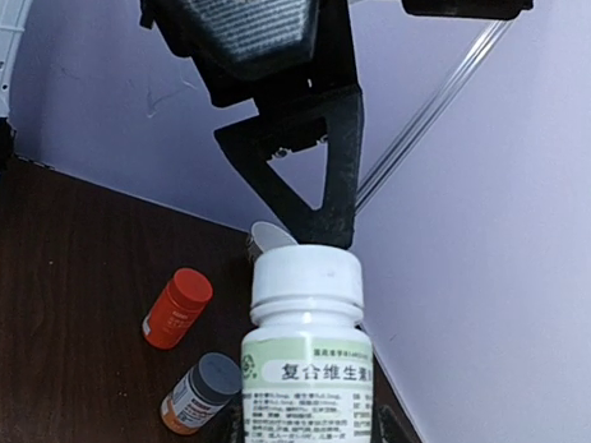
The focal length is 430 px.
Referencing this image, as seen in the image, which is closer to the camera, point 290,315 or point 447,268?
point 290,315

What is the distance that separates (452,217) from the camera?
810 millimetres

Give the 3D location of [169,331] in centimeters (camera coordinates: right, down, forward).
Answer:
(-15.4, 13.5, 50.5)

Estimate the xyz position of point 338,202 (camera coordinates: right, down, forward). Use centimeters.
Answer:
(1.5, -0.7, 15.1)

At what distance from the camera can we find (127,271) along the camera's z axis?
594 millimetres

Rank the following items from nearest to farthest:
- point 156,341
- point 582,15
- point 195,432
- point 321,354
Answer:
point 321,354
point 195,432
point 156,341
point 582,15

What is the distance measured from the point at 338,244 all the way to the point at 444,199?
2.454 feet

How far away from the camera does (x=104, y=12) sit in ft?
1.836

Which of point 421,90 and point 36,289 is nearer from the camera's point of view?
point 36,289

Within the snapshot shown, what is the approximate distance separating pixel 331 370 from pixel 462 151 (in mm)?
837

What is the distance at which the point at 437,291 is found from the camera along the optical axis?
2.598ft

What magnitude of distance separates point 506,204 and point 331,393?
0.753 m

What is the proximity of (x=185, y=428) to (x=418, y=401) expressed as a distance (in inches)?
18.89

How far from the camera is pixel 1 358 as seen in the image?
1.215 feet

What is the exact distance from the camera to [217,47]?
0.075m

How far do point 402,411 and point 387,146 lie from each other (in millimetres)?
565

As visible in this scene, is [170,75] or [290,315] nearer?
[290,315]

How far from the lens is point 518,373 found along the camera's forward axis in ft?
2.039

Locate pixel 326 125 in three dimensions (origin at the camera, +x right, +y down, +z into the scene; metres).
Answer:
(0.012, -0.039, 0.172)

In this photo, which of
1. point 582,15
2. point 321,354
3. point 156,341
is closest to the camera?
point 321,354

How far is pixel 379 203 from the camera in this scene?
96.4 centimetres

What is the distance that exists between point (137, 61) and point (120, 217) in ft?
0.835

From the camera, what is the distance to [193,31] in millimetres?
78
